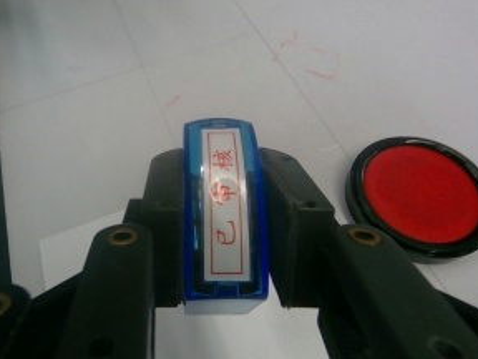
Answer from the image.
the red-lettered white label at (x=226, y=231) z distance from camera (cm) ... 8.6
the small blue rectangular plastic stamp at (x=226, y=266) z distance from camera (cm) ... 8.5
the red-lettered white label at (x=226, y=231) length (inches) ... 1.5
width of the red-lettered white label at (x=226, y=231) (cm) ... 1.0
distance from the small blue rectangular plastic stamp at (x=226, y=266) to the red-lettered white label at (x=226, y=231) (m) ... 0.008
